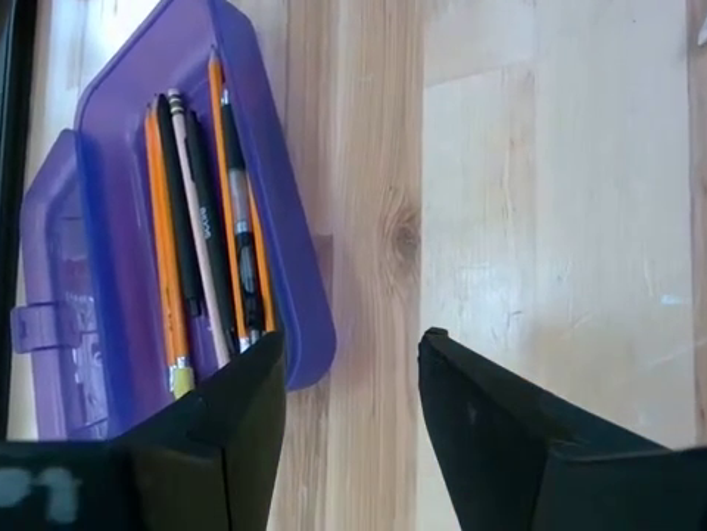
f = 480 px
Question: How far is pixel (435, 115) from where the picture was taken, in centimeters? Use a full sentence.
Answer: Pixel (435, 115) has a depth from the camera of 20.0 centimeters.

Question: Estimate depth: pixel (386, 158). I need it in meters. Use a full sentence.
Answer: The distance from the camera to pixel (386, 158) is 0.211 meters.

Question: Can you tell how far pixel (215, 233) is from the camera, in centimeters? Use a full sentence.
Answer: The z-distance from the camera to pixel (215, 233) is 25.5 centimeters.

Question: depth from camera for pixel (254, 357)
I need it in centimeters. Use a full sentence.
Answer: The depth of pixel (254, 357) is 8.9 centimeters.

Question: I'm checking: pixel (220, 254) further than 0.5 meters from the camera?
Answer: nope

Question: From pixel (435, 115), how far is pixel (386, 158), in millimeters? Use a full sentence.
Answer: A string stretched from pixel (435, 115) to pixel (386, 158) would measure 27 millimeters.

